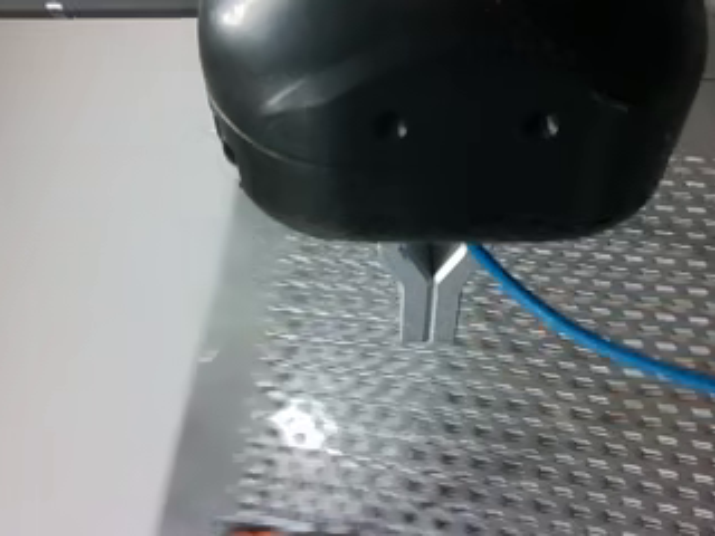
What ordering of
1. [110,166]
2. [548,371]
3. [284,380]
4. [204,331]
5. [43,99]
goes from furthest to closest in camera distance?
[43,99] → [110,166] → [204,331] → [284,380] → [548,371]

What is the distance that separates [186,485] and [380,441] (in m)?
0.142

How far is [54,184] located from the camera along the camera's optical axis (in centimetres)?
60.8

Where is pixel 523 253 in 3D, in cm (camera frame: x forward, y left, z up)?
(48.0, -11.8, 1.0)

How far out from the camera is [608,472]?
1.352 ft

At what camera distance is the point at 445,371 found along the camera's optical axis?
1.501ft

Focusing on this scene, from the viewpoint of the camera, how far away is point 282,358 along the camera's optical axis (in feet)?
1.600

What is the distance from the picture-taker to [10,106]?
662 mm

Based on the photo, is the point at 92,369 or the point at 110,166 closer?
the point at 92,369

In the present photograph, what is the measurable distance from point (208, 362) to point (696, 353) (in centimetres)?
33.4

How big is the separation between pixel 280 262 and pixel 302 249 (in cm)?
2.0

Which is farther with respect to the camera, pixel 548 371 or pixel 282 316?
pixel 282 316

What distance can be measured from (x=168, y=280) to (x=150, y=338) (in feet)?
0.160

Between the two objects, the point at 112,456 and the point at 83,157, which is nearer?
the point at 112,456

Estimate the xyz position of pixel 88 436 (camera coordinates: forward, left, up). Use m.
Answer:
(0.506, 0.199, -0.125)

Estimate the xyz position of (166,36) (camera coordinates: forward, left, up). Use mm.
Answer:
(661, 182, 220)

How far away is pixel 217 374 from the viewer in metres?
0.496

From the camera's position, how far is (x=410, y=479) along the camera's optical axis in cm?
43.7

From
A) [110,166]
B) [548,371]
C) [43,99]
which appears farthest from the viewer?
[43,99]

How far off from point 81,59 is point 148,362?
330 mm

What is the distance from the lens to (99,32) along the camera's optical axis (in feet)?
2.237

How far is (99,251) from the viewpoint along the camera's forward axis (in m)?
0.570

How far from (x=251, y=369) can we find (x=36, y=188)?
278 millimetres
